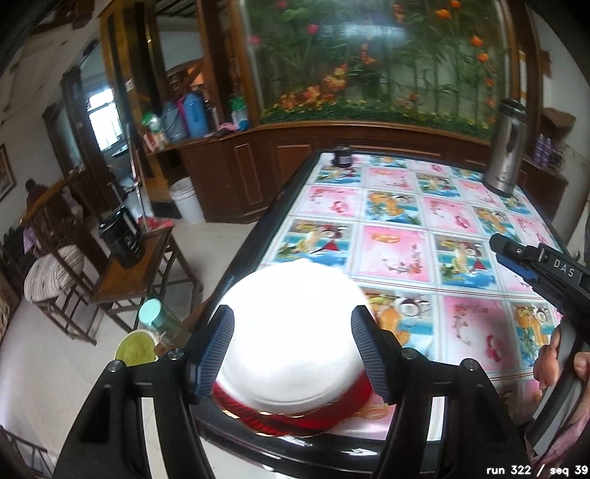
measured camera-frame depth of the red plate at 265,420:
18 cm.
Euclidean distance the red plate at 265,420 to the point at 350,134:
143 cm.
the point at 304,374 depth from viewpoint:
16 cm.
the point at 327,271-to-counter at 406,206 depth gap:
25 cm.
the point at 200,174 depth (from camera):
156 cm.
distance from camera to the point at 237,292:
22 cm.
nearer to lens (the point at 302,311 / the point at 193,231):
The point at 302,311.
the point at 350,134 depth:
124 cm.
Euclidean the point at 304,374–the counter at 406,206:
44 cm.
